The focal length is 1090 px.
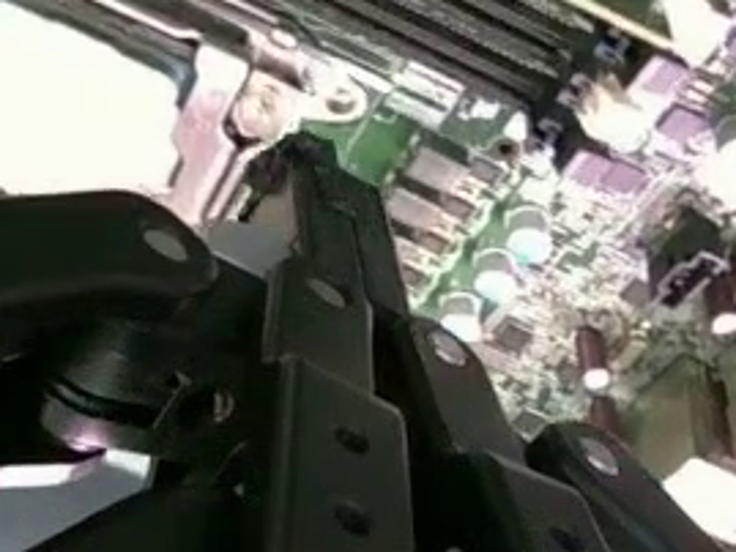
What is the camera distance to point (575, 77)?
0.606 ft

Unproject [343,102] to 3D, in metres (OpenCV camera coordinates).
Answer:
(-0.005, -0.033, 0.208)

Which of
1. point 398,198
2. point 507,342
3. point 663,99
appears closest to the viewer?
point 663,99

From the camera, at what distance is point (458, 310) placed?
0.766 feet

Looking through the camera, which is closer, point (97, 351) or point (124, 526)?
point (124, 526)

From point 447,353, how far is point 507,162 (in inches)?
3.58

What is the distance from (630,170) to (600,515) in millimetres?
105

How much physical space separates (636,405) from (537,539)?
0.532 feet

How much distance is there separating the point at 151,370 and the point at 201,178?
0.111m

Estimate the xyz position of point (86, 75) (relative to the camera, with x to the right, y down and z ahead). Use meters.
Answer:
(-0.053, -0.038, 0.200)

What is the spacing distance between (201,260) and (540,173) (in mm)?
113

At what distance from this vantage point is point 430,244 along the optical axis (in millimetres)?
227

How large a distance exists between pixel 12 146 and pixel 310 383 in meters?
0.137

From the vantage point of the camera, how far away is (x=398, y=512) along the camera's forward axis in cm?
8.9

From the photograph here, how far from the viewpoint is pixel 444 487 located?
0.348 feet

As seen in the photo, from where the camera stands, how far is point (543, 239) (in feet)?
0.703

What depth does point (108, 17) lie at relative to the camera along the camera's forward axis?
19.7 cm

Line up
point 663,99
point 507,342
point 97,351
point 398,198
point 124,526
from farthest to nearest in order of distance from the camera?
point 507,342 → point 398,198 → point 663,99 → point 97,351 → point 124,526

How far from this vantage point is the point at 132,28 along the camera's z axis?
198mm

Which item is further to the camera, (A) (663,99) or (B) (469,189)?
(B) (469,189)

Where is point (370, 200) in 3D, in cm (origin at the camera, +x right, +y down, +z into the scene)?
(0.0, -1.1, 15.8)

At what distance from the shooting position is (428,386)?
0.394ft

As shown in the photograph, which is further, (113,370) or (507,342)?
(507,342)
